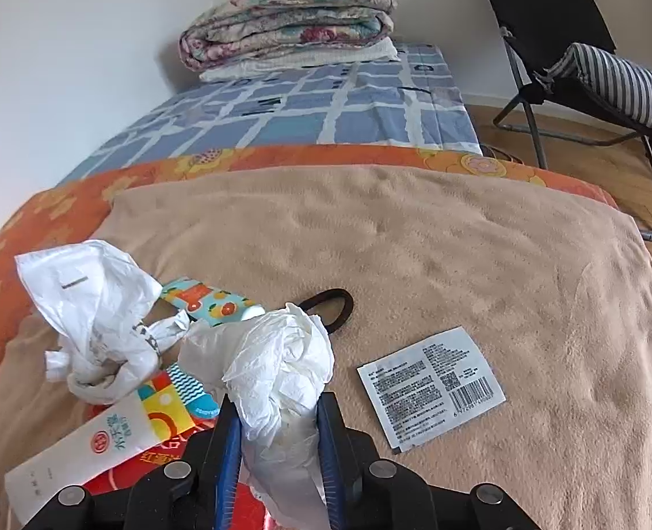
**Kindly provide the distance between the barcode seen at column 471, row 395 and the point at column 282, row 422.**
139 millimeters.

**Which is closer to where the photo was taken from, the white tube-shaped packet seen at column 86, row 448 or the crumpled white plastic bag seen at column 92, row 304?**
The white tube-shaped packet.

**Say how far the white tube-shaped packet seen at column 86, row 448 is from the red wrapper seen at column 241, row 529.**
106 millimeters.

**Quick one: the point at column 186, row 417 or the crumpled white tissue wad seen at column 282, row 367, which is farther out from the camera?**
The point at column 186, row 417.

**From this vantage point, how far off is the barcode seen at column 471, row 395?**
188 millimeters.

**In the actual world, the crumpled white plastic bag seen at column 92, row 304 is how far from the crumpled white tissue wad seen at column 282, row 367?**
161 millimeters.

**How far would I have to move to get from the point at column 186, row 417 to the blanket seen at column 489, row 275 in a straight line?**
234 millimeters.

